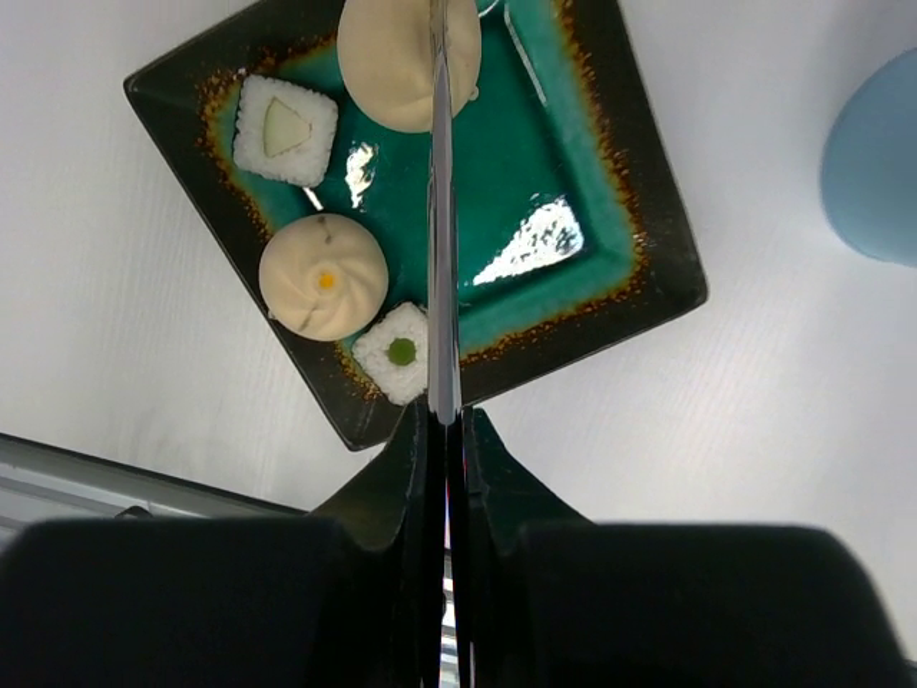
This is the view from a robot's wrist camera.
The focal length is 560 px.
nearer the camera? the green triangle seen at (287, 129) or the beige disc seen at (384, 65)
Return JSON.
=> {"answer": "beige disc"}
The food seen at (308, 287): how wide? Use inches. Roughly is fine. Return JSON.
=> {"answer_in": 2}
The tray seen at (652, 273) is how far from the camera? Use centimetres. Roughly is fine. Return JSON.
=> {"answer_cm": 28}
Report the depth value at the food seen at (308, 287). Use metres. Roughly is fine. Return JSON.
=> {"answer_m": 0.25}
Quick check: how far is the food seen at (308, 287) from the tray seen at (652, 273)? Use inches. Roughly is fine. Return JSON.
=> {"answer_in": 7}
